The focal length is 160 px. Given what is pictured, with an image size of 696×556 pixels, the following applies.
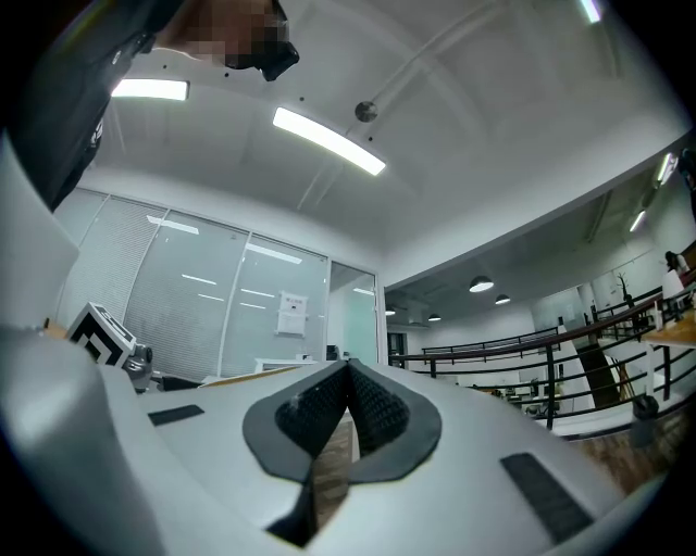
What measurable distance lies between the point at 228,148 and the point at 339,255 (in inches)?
91.31

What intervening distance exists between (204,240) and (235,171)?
3.967ft

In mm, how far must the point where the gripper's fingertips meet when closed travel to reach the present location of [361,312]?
2624

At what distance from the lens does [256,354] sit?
4.712ft

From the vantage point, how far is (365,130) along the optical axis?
1.713 metres

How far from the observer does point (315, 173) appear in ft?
7.150

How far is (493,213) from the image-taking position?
1479mm

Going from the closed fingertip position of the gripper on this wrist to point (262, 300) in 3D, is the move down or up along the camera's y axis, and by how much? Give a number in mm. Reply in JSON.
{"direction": "down", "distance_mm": 180}

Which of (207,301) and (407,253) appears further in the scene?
(407,253)

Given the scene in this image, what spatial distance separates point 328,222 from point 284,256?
39.26 inches

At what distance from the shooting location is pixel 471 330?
4537 millimetres

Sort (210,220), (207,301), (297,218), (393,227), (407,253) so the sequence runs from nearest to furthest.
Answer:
(207,301) → (210,220) → (297,218) → (407,253) → (393,227)

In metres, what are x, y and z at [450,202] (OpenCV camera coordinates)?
(1.451, -1.086, 2.005)

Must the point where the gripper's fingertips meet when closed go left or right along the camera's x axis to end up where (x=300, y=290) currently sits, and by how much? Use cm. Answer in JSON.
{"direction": "left", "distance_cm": 57.2}

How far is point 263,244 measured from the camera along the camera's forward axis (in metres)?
1.847

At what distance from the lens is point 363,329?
101.33 inches

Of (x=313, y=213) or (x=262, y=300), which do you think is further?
(x=313, y=213)

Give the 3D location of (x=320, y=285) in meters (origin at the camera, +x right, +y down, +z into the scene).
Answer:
(-0.369, 0.083, 2.110)

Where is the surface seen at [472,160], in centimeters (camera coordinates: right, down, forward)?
(178.7, -171.7, 173.6)

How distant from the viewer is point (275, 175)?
7.083ft

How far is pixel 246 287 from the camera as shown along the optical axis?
1.592 meters

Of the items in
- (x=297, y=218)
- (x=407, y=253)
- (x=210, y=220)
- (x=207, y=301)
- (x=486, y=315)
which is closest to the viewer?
(x=207, y=301)

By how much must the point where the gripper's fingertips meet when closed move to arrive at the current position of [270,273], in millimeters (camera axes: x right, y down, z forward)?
(-898, -117, 1686)

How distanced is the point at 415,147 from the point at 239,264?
2.861 metres

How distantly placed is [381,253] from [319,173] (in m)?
1.802

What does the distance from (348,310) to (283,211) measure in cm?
177.3

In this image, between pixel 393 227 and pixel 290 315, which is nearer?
pixel 290 315
